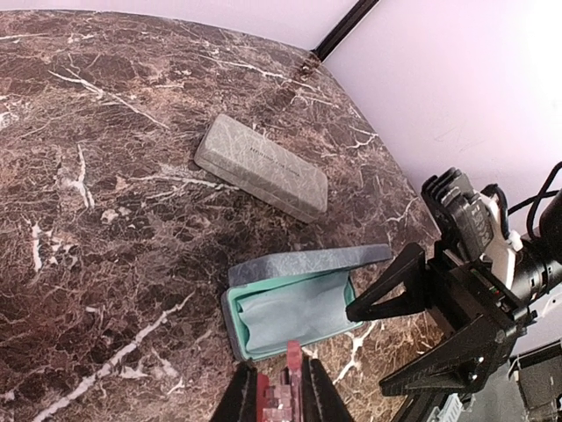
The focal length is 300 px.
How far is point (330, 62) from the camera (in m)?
0.80
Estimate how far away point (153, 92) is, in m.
0.33
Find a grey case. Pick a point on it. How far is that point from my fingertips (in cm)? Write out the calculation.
Where the fingertips would meet: pixel (280, 371), depth ≈ 9.2 cm
Grey case: pixel (233, 153), depth ≈ 30.5 cm
Ahead = object depth − fingertip depth = 30.5 − 9.2 = 21.3 cm
Right of the fingertips ≈ -4.4 cm
Down from the fingertips ≈ -11.5 cm
Distance = √(ahead² + right² + down²) = √(21.3² + (-4.4)² + (-11.5)²) = 24.6 cm
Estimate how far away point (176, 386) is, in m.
0.20
